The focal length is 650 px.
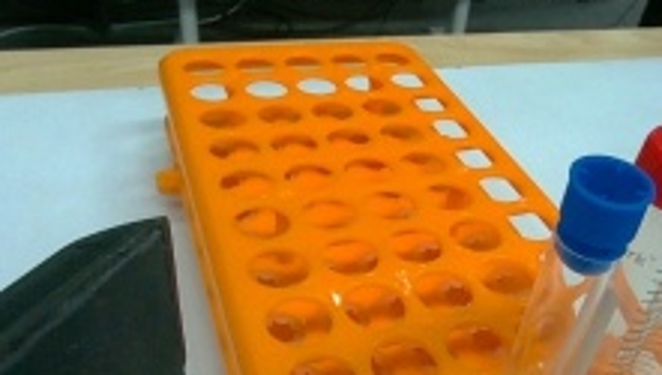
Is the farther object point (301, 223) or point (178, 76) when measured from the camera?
point (178, 76)

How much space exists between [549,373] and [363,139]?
145 mm

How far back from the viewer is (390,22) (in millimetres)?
2135

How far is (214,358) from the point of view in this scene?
0.231 metres

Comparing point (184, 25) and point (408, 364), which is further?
point (184, 25)

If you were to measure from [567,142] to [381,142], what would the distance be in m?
0.159

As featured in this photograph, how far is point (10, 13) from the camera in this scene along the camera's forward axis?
190.8 centimetres

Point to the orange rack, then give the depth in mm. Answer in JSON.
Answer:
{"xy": [313, 205], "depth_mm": 229}

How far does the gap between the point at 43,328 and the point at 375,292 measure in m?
0.136

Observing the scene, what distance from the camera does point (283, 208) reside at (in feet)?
0.734

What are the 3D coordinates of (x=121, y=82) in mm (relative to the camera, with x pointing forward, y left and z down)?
(417, 123, -62)

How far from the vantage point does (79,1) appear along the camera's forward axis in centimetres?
163.0

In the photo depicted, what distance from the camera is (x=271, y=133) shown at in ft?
0.861

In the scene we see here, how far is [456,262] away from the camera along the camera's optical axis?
0.205 meters

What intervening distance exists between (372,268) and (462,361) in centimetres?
4.4

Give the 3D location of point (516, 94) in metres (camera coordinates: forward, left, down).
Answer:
(0.413, -0.121, -0.061)

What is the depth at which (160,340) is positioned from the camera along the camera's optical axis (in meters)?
0.087

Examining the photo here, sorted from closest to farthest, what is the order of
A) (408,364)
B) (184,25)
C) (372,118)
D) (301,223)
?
(408,364) < (301,223) < (372,118) < (184,25)
